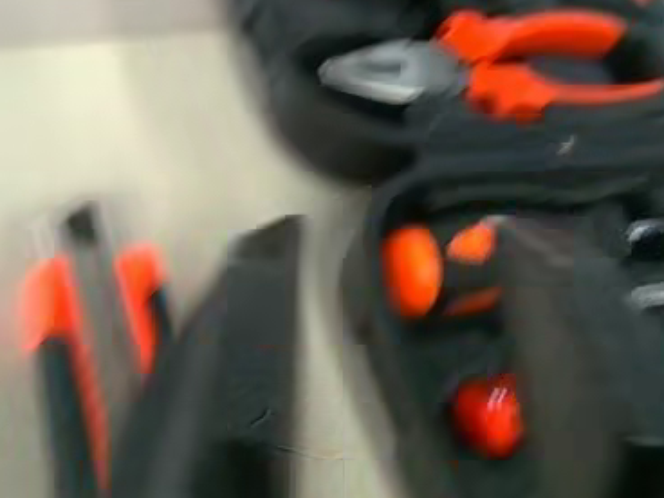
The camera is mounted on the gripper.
Q1. Could you work out the distance between pixel (341,453) and pixel (92,91) in cm? Digits only.
A1. 11.3

Q2. How far would I have to move to get from pixel (614,334) to pixel (157,325) in a straight line in cm? Digits only.
A2. 10.5

Q3. Which lies at the greater depth: pixel (614,334) or pixel (352,441)?
A3. pixel (352,441)

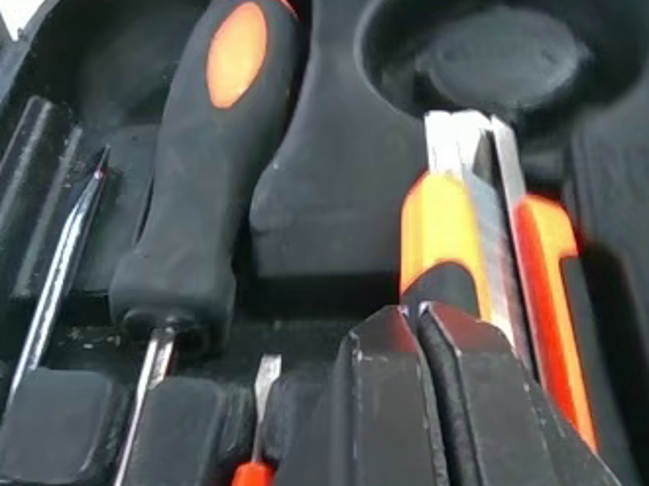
Q4. Could you work out the distance between pixel (354,193) and pixel (640,156) in cm? Digits only.
A4. 5.0

Q5. How far would I have to move to get from pixel (451,427) to pixel (286,406) in a straight line in cm? Digits only.
A5. 5.3

Q6. Which lies at the greater depth: pixel (205,439) or pixel (354,193)?
A6. pixel (354,193)

